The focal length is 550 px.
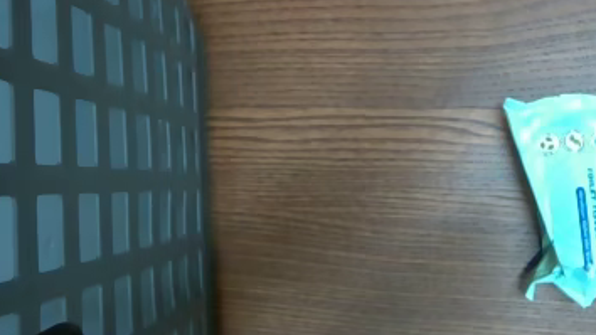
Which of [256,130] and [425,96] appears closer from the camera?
[425,96]

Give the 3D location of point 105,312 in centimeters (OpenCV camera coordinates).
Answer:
(-7.7, 5.9, 23.3)

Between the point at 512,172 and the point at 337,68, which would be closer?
the point at 512,172

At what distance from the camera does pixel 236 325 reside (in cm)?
38.3

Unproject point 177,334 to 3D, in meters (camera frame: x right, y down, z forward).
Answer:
(-0.065, 0.092, 0.314)

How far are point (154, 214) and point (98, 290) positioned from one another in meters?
0.07

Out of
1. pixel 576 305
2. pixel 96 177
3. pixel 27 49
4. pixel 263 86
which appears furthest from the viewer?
pixel 263 86

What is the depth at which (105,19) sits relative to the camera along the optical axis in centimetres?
24.6

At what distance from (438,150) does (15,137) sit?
242 mm

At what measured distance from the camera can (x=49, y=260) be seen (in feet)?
0.65

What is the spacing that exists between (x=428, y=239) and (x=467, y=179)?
46 millimetres

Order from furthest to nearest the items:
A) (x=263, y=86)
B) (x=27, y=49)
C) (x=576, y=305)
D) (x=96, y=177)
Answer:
(x=263, y=86)
(x=576, y=305)
(x=96, y=177)
(x=27, y=49)

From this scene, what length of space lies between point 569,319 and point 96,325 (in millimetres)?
267

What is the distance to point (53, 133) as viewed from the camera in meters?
0.20

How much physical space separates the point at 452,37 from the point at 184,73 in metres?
0.17

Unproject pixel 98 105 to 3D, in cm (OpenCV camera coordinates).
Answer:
(-8.1, -2.6, 23.8)

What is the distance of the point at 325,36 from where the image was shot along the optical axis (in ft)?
1.21

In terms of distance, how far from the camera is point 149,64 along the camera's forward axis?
291 mm

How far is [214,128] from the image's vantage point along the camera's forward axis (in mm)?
390

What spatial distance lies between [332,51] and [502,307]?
200 mm

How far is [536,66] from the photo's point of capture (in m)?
0.33

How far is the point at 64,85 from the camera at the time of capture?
0.699ft

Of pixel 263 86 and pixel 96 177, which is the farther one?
pixel 263 86
